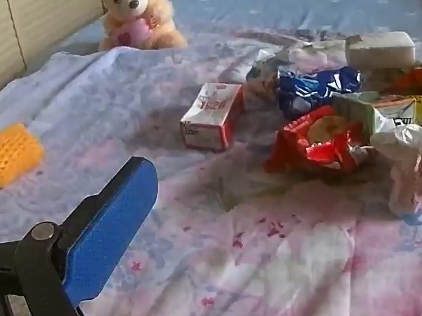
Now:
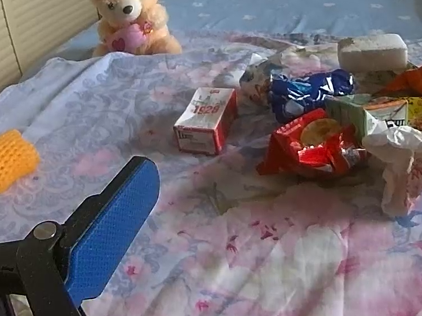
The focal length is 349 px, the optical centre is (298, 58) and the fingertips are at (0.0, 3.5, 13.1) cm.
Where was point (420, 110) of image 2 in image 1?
out of view
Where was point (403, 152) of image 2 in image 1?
[411, 150]
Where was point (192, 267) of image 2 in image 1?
[197, 263]
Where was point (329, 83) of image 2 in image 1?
[336, 80]
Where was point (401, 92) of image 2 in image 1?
[409, 90]
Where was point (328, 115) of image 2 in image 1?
[335, 112]
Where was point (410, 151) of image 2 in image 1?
[418, 150]
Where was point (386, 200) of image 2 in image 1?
[394, 198]
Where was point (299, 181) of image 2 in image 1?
[306, 178]
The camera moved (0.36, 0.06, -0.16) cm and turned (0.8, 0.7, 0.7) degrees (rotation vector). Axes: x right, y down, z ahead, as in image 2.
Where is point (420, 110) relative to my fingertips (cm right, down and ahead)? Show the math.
In image 1: out of view, so can't triangulate
Depth ~ 31.3 cm
Right of the camera ~ 11.6 cm
Down from the camera ~ 5.0 cm
Offset = (right, down, depth) - fingertips = (11.6, 5.0, 31.3) - (0.0, 3.5, 13.1) = (11.6, 1.5, 18.2) cm
Between the fingers? no
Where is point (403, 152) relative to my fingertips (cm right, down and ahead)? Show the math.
In image 1: (411, 150)
Lens distortion: too large to triangulate
Depth ~ 24.8 cm
Right of the camera ~ 7.9 cm
Down from the camera ~ 7.1 cm
Offset = (right, down, depth) - fingertips = (7.9, 7.1, 24.8) - (0.0, 3.5, 13.1) = (7.9, 3.6, 11.7) cm
Between the fingers? no
